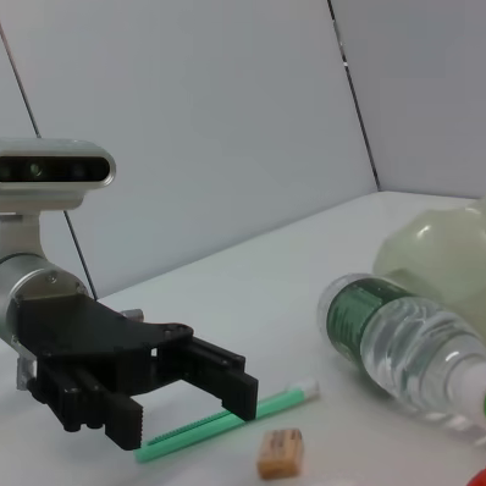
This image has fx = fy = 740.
- How wide must the gripper open to fit around the tan eraser located at (280, 453)?
A. 0.007 m
B. 0.025 m
C. 0.013 m
- B
- The bottle located at (414, 343) is how far from the camera?
A. 0.414 m
B. 0.221 m
C. 0.773 m
- A
